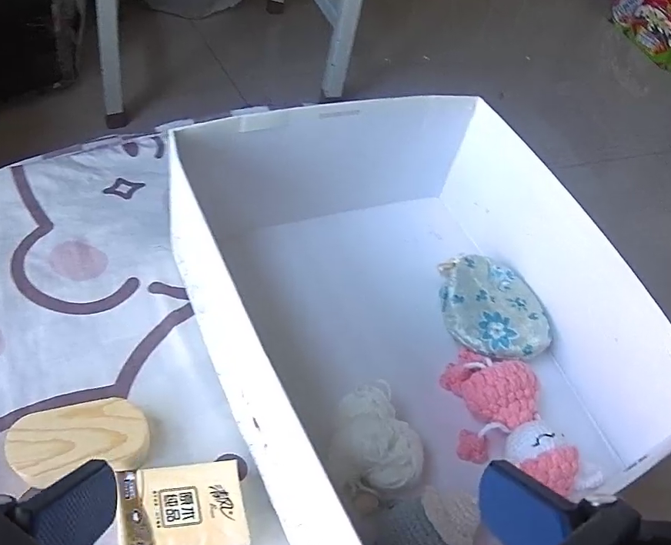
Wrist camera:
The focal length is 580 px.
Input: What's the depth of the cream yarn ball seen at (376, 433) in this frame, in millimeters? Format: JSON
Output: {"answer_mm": 319}
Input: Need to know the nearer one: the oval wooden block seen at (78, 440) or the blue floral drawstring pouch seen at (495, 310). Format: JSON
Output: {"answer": "oval wooden block"}
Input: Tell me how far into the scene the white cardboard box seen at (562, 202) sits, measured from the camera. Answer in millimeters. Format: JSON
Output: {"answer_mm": 403}
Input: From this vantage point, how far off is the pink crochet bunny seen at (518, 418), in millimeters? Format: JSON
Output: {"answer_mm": 361}
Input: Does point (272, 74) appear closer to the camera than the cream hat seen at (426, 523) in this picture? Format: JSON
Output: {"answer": false}
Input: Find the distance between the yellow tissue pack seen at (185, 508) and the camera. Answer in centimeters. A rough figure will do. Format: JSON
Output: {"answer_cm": 29}
